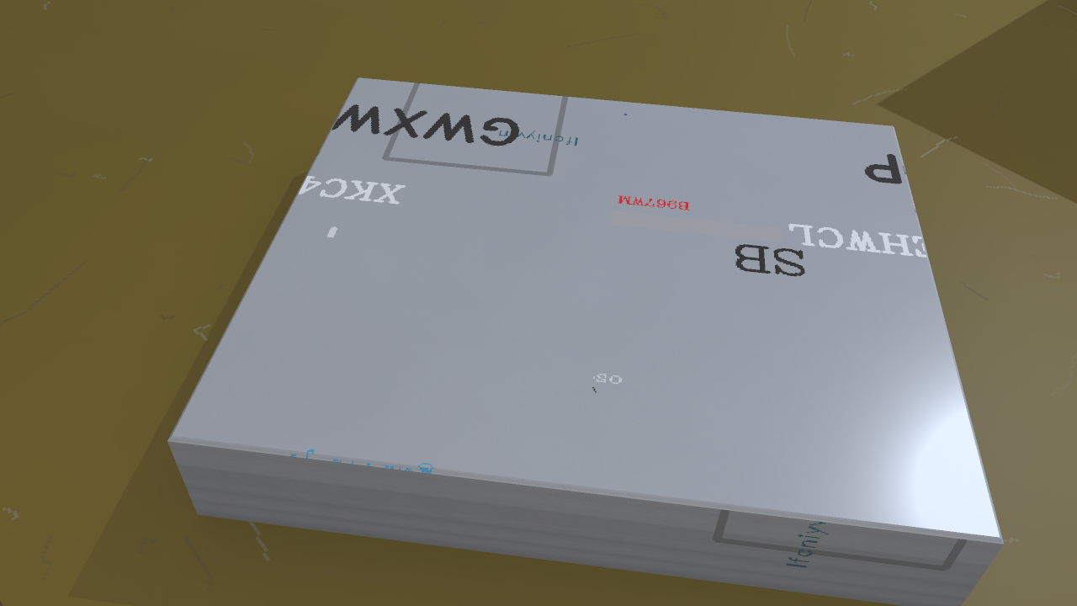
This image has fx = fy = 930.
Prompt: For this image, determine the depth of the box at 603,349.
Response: The depth at the box at 603,349 is 0.197 m.

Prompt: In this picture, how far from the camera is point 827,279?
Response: The range from the camera to point 827,279 is 0.214 m.

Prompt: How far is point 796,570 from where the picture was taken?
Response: In this image, the depth of point 796,570 is roughly 0.180 m.

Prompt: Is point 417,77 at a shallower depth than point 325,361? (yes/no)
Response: no

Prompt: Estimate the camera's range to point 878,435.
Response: In this image, the depth of point 878,435 is roughly 0.182 m.

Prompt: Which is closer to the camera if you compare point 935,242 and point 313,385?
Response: Of the two, point 935,242 and point 313,385, the one nearest the camera is point 313,385.

